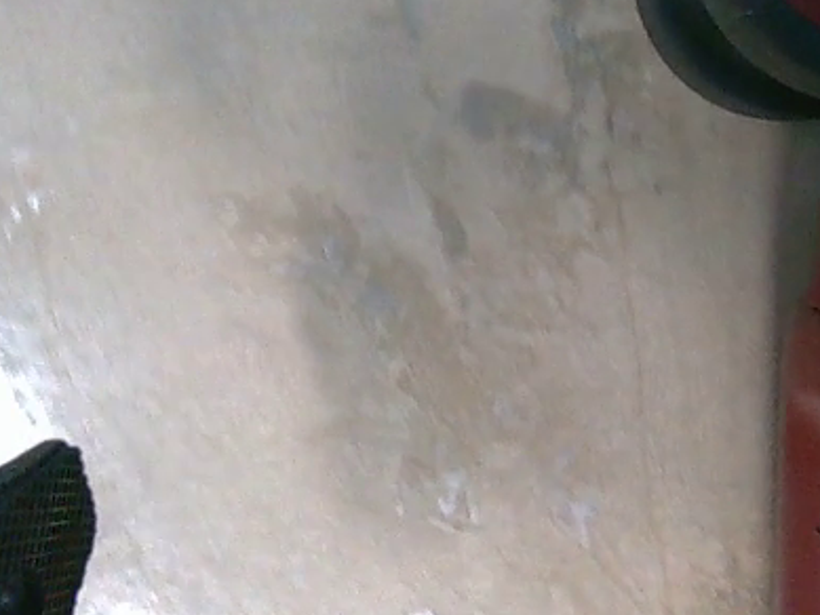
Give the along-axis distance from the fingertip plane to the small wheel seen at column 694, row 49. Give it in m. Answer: approx. 0.046 m
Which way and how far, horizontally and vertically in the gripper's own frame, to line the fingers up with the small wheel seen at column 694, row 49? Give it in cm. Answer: 3.4 cm right and 3.8 cm up
